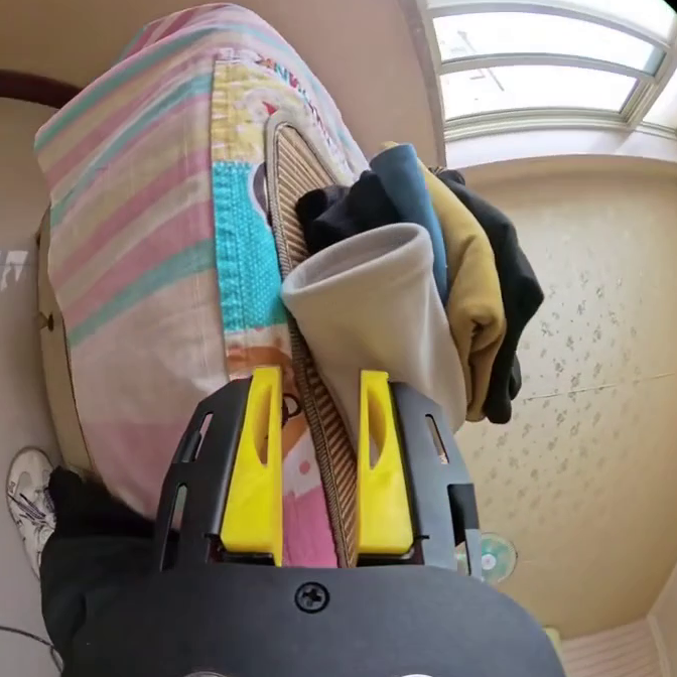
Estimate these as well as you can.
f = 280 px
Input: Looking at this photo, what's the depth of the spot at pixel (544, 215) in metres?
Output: 1.89 m
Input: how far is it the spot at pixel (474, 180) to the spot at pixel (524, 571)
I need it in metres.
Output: 3.57 m
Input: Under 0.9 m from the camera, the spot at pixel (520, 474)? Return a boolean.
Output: false
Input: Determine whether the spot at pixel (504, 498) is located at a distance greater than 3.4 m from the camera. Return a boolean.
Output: false
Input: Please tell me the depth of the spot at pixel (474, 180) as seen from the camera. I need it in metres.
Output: 1.98 m
